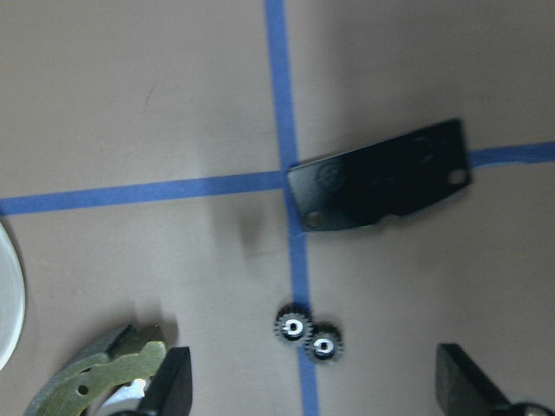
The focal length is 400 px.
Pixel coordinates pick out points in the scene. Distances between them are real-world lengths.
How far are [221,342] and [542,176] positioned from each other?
0.198 metres

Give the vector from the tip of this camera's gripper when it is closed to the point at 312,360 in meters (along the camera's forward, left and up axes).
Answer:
(0.070, -0.006, -0.029)

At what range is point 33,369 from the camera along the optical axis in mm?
250

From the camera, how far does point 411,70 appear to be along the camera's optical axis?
0.200 metres

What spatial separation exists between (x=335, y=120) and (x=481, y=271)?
0.115 metres

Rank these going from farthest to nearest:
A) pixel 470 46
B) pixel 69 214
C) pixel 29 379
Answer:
pixel 29 379, pixel 69 214, pixel 470 46

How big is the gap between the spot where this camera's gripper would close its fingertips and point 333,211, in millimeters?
75

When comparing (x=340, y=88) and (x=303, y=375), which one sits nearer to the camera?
(x=340, y=88)

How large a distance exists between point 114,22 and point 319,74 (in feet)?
0.353

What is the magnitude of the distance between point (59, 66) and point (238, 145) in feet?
0.336

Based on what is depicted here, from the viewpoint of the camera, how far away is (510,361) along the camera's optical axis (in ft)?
0.756

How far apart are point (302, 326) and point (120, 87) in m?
0.162

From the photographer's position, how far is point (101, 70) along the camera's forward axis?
0.689ft

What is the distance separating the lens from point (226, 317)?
0.771ft

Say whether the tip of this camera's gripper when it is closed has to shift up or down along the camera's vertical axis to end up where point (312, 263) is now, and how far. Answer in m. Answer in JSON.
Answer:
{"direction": "up", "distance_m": 0.027}

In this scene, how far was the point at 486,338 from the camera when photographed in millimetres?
228

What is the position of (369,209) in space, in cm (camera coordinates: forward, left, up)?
(20.6, -4.6, 0.0)

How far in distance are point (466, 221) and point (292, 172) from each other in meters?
0.097

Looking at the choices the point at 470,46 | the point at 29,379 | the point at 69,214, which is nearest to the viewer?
the point at 470,46

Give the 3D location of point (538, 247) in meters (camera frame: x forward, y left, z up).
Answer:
(0.215, -0.138, -0.020)

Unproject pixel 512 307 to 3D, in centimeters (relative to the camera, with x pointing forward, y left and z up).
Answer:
(22.3, -12.9, -5.4)

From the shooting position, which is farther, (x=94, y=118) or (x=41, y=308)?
(x=41, y=308)

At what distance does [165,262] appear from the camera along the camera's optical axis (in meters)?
0.230

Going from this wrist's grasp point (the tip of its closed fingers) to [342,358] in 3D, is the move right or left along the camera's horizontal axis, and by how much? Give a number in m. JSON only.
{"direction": "right", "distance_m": 0.024}

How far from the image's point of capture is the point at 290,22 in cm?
19.9

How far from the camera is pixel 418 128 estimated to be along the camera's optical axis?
19.6 cm

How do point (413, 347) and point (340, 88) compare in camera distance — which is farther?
point (413, 347)
